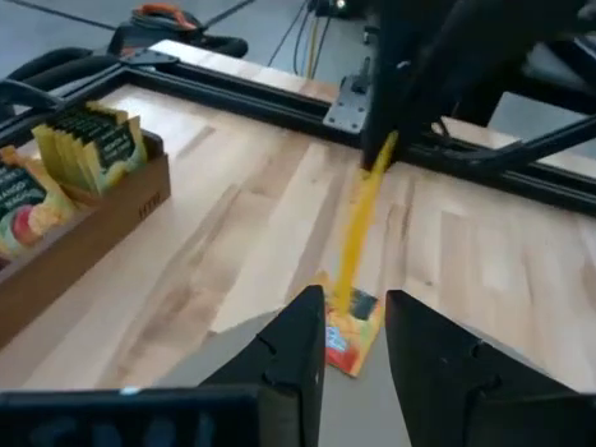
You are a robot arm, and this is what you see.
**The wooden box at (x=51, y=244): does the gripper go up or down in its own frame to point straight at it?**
Down

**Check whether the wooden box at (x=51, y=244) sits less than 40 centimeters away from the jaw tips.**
Yes

